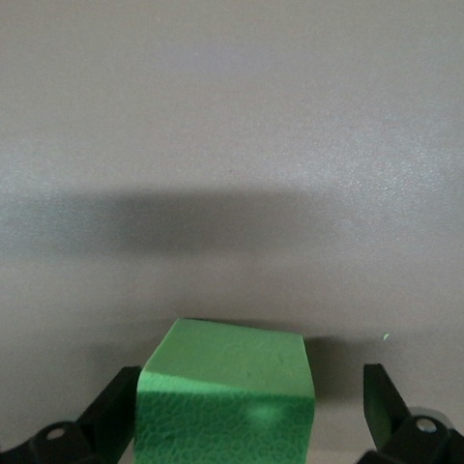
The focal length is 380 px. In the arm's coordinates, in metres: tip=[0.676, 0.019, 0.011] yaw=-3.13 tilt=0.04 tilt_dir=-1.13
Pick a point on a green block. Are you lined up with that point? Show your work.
Green block: pixel (226, 401)
Going straight down, the gripper lands at: (254, 369)
Offset right in the image ≈ -0.006 m
Offset up in the image ≈ 0.008 m (measured parallel to the ground, though from here the point appears below the landing spot)
Image right, in the arm's axes = (cos(yaw), sin(yaw)) = (cos(-3.13), sin(-3.13)) = (-1.000, -0.012)
Image up, in the arm's axes = (-sin(yaw), cos(yaw)) = (0.012, -1.000)
Move = offset right · image right + offset up · image up = -0.006 · (-1.000, -0.012) + 0.008 · (0.012, -1.000) = (0.006, -0.008) m
Target = tip + move = (0.676, 0.019) + (0.006, -0.008) = (0.682, 0.011) m
Length of the move = √(0.006² + (-0.008)²) = 0.010 m
Lined up (within 0.02 m)? 0.010 < 0.02, so yes
